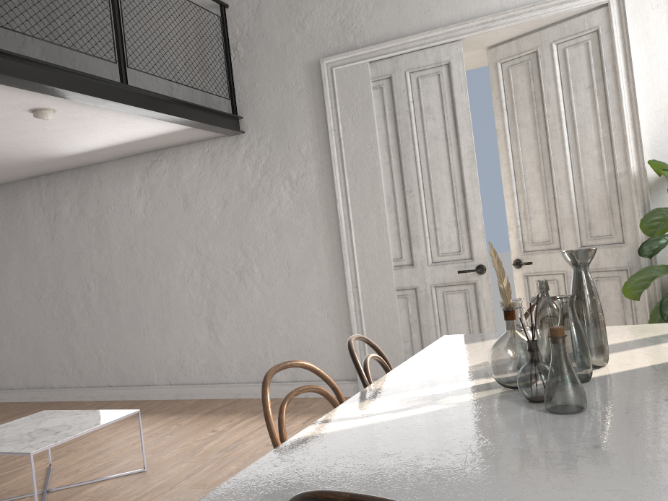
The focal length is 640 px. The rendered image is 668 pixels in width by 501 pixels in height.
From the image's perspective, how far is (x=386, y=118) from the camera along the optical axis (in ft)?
17.6

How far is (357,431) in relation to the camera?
166 centimetres

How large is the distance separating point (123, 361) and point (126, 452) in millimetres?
2143

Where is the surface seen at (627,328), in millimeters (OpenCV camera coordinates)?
(1258, 333, 2776)

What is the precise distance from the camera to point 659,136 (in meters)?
4.55

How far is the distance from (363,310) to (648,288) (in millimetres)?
2191

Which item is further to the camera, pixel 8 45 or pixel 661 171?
pixel 8 45

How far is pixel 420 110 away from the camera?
5.27 metres

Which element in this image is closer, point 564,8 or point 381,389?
point 381,389

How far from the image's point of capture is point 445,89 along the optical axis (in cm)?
518

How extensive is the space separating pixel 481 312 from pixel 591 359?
308cm

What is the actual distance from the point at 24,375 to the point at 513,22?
245 inches

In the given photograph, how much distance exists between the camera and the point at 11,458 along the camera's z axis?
4762mm

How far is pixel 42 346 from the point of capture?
703 cm

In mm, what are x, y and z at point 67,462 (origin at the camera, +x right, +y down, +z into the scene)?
(-1881, 1496, 4496)

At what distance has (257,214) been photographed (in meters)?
5.87

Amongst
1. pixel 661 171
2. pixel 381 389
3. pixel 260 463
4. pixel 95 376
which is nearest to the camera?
pixel 260 463

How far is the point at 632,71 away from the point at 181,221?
13.4 ft

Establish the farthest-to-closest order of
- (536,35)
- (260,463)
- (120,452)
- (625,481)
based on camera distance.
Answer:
1. (536,35)
2. (120,452)
3. (260,463)
4. (625,481)

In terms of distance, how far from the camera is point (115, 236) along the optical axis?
258 inches

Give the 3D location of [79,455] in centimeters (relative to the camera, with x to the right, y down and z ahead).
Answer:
(-186, 150, 465)

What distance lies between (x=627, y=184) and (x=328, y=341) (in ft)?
8.86

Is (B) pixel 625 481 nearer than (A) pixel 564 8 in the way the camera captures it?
Yes
